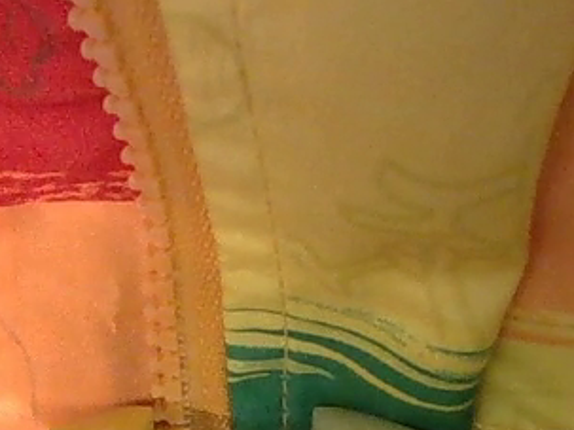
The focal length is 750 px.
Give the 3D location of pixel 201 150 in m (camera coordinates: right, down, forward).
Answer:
(-0.008, -0.006, 0.069)

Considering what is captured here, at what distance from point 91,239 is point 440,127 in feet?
0.131

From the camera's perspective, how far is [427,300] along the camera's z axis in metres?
0.071

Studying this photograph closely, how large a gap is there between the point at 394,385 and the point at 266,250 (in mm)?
19

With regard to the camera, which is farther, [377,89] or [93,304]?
[93,304]

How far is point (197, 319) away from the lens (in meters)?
0.080

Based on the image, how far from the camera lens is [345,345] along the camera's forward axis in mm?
76

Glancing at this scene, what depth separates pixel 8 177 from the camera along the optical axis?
79 millimetres

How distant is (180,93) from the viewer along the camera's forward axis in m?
0.067

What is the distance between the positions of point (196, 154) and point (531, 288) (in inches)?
1.33

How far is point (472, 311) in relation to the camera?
0.233 ft

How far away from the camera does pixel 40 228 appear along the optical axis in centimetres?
8.1

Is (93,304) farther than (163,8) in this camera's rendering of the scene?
Yes

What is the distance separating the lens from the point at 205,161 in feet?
0.229

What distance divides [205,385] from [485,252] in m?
0.034

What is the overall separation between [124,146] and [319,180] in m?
0.021

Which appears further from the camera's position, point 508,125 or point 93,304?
point 93,304

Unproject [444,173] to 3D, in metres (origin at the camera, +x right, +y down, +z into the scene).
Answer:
(0.013, -0.004, 0.064)

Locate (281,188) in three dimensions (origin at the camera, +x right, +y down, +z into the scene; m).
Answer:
(-0.001, -0.002, 0.069)

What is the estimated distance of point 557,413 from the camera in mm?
77
